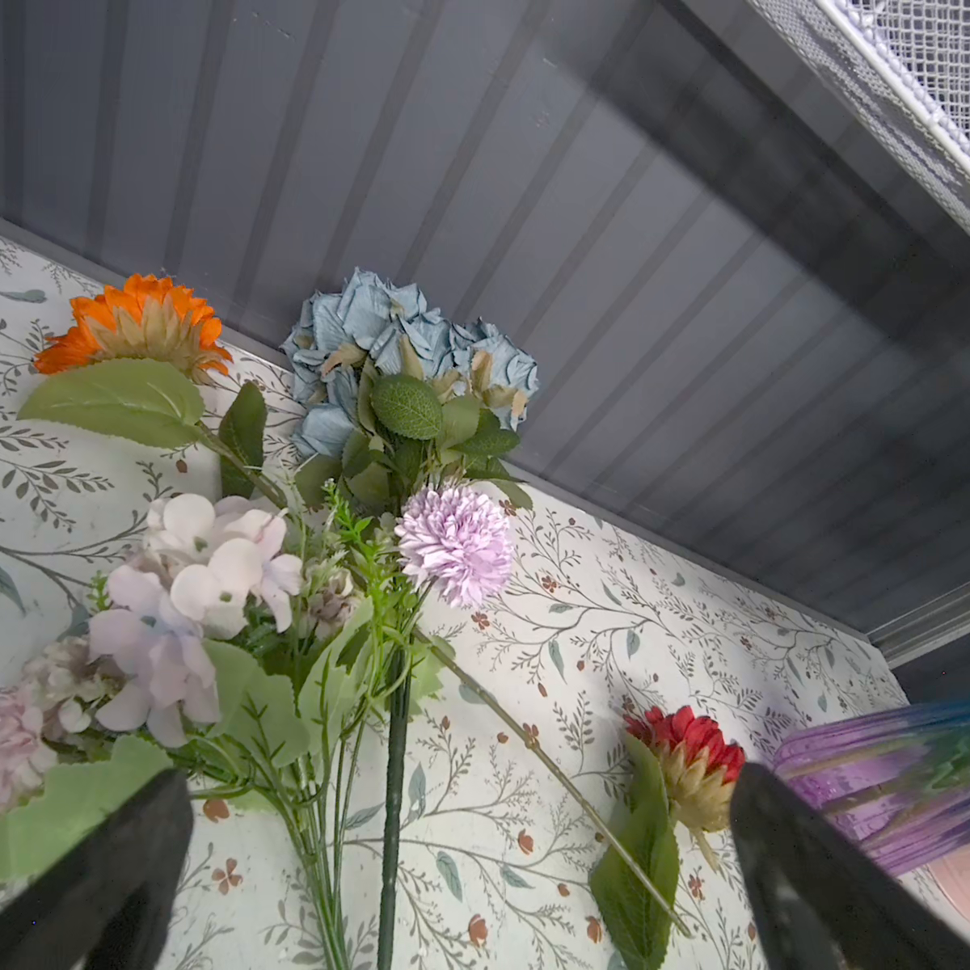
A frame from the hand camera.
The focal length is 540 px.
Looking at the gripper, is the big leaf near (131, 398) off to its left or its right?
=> left
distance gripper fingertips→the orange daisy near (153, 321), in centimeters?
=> 32.4
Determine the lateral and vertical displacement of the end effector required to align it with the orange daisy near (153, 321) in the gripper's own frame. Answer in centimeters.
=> left: 17.7, then up: 2.5
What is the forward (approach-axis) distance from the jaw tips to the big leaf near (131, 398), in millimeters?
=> 232
